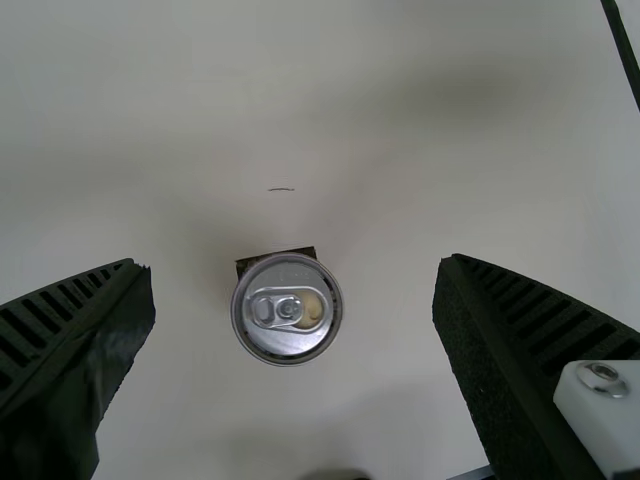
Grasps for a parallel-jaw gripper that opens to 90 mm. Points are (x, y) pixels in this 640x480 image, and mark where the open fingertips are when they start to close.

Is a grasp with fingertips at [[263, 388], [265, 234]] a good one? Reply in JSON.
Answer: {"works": true}

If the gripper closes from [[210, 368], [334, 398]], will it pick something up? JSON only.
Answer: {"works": false, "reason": "slips"}

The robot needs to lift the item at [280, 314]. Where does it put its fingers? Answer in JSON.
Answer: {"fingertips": [[261, 379], [307, 243]]}

